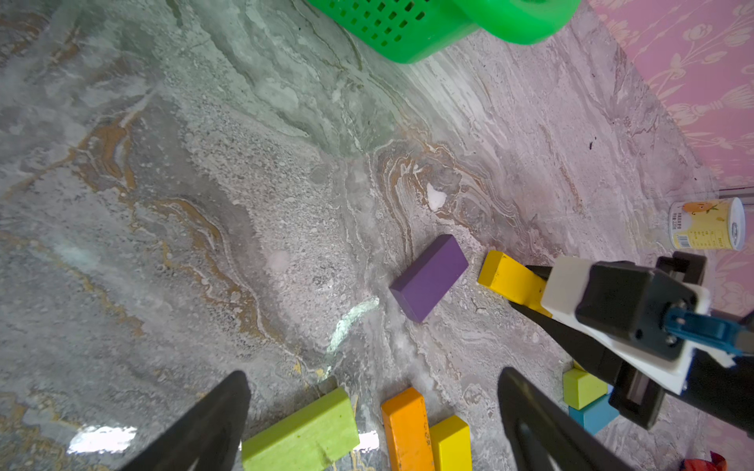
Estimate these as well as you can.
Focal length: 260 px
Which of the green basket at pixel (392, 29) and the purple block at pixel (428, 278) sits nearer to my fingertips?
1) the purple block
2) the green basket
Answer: 1)
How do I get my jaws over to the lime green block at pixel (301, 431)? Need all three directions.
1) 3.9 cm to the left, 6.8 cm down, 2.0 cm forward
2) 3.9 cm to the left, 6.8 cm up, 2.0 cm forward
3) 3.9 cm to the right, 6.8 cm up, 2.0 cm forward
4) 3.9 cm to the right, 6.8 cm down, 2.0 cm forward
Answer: 1)
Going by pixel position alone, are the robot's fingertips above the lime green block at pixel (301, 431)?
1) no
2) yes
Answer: 2)
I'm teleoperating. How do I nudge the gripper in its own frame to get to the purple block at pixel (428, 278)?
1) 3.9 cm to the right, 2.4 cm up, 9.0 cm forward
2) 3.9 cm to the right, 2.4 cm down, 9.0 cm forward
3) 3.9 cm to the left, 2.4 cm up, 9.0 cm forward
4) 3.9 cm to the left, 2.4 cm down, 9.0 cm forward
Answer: 2)
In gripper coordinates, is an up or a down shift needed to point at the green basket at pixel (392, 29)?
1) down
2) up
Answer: 2)
